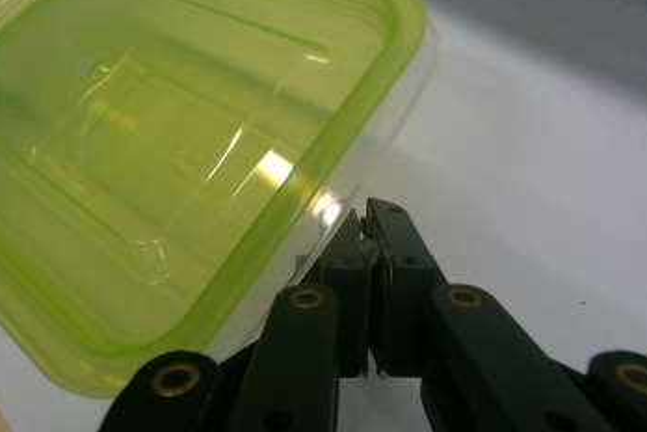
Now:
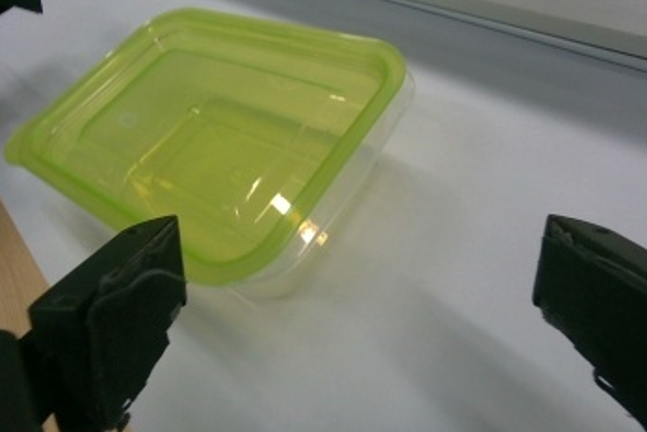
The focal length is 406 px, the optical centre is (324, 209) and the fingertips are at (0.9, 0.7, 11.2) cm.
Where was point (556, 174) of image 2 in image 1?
[615, 177]
